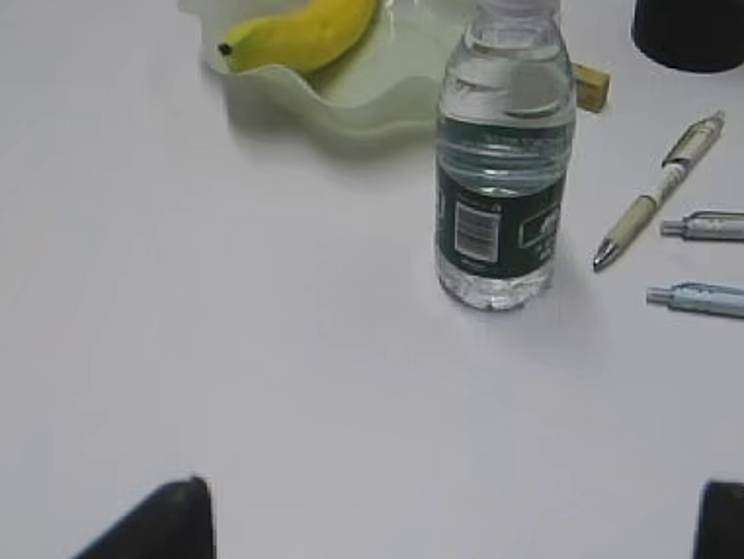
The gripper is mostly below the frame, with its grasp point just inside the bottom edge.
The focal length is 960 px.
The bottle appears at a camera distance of 15.3in.
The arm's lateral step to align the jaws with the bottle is 1.1in to the right.
